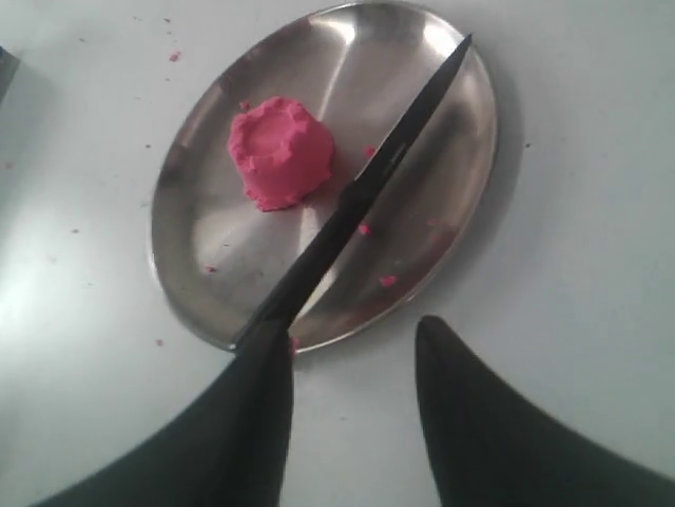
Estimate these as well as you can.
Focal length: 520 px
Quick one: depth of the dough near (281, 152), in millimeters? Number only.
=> 326
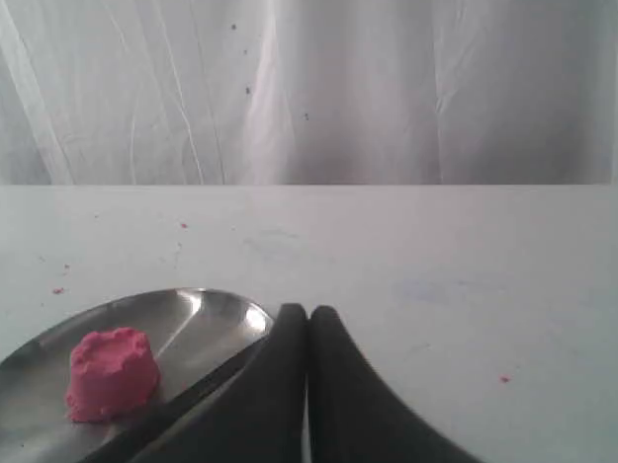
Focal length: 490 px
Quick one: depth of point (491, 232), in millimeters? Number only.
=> 523
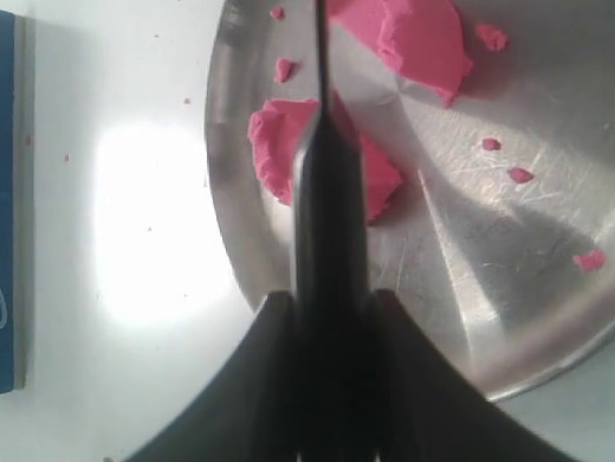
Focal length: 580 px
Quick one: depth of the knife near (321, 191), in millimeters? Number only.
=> 111
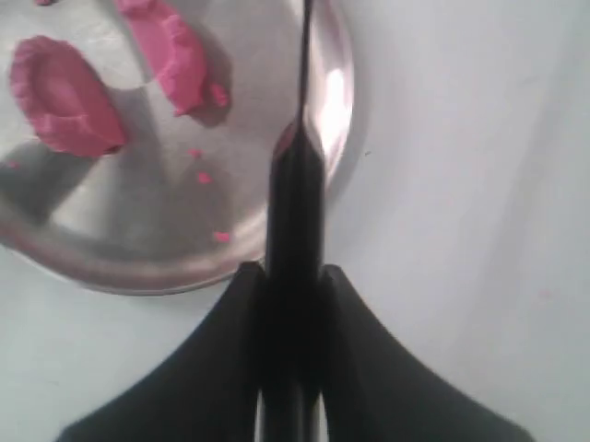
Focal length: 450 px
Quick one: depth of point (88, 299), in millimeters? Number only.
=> 290
